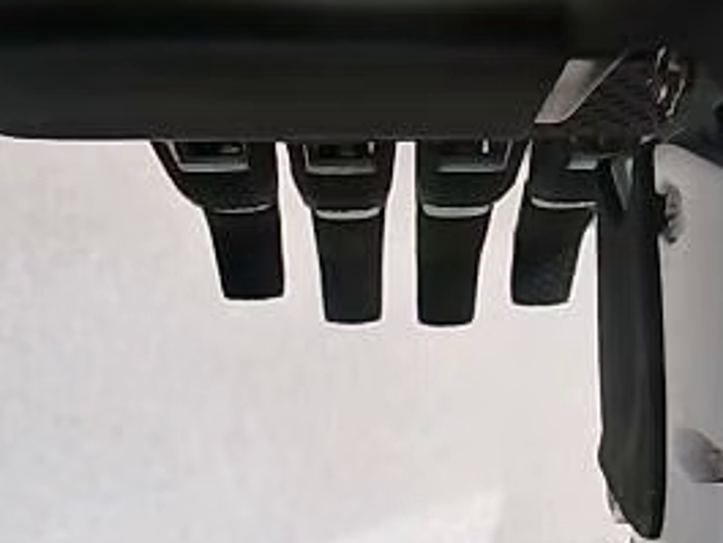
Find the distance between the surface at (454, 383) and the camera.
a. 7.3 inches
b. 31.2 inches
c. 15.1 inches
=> b
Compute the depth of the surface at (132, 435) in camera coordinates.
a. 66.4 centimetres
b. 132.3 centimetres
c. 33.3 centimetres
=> a
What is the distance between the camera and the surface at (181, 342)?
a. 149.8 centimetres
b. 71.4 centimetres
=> b
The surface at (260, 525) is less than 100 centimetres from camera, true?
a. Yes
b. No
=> a
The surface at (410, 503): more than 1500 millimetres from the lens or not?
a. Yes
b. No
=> b
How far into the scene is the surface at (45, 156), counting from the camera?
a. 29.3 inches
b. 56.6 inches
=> a
